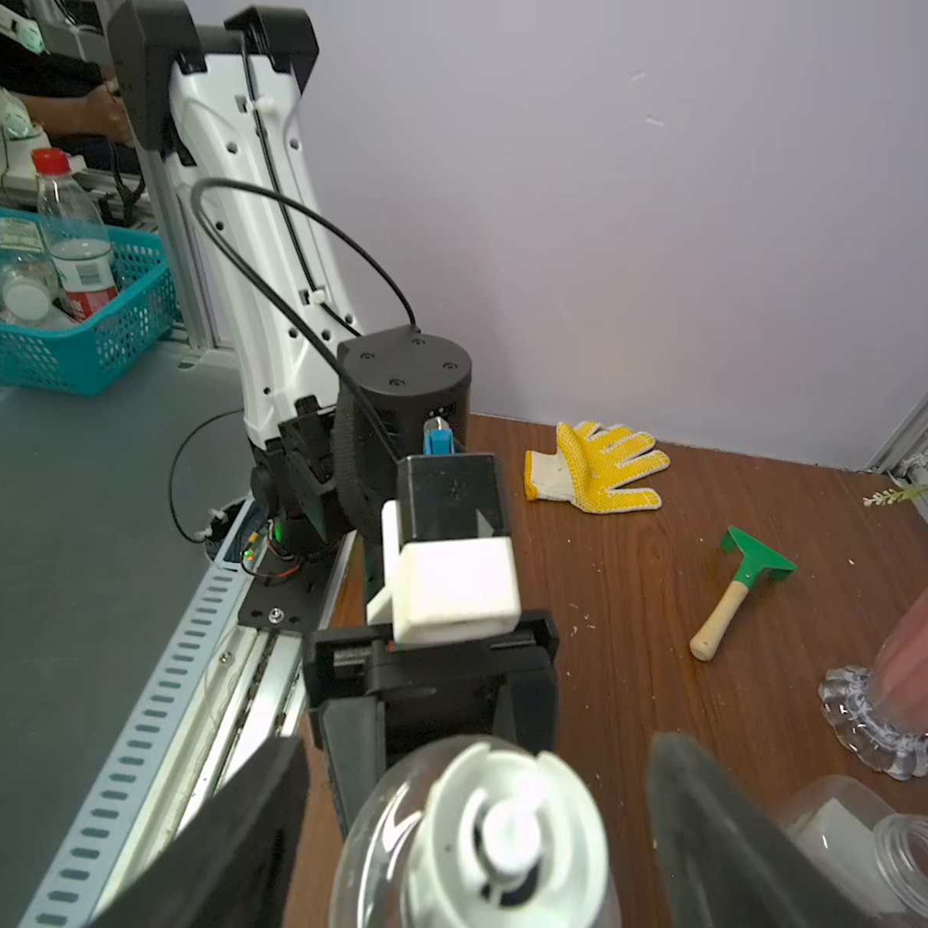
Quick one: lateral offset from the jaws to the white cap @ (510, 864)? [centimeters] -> 0.8 to the right
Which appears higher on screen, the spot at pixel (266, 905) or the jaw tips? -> the jaw tips
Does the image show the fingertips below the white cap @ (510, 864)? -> no
